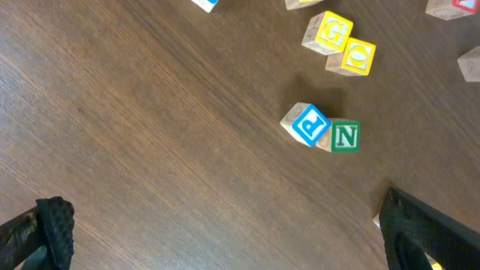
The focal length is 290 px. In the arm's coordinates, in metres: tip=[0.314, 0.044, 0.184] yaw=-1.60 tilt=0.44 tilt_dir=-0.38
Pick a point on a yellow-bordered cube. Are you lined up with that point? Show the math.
Yellow-bordered cube: pixel (328, 31)
Where the gripper would land: (184, 132)
Error right in the image ≈ 0.131 m
Error up in the image ≈ 0.098 m
Image right, in the arm's axes = (cos(yaw), sin(yaw)) = (cos(-1.60), sin(-1.60)) = (-0.029, -1.000)
Image up, in the arm's axes = (-sin(yaw), cos(yaw)) = (1.000, -0.029)
Move = error right * image right + error up * image up = 0.131 * (-0.029, -1.000) + 0.098 * (1.000, -0.029) = (0.094, -0.134) m
New position = tip + move = (0.314, 0.044) + (0.094, -0.134) = (0.408, -0.090) m
Length of the move = sqrt(0.094^2 + (-0.134)^2) = 0.164 m
Lined up (within 0.02 m)? 0.164 >= 0.02, so no
